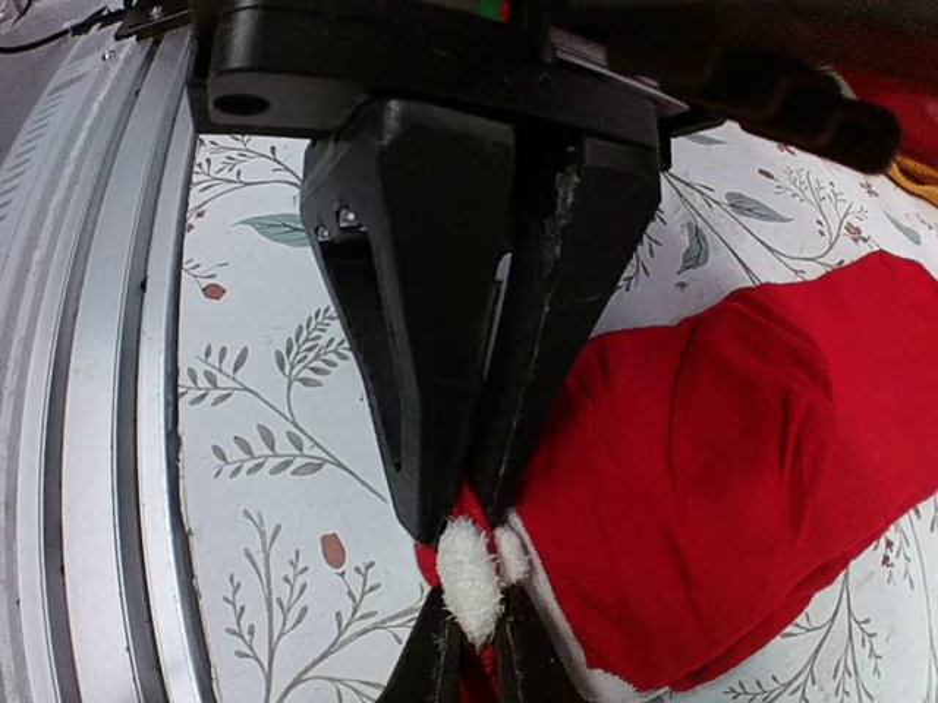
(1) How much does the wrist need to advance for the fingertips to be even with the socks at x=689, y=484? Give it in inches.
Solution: 0.7in
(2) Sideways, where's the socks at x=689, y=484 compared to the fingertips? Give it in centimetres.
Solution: right: 4.9cm
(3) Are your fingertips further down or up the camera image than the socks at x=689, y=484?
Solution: down
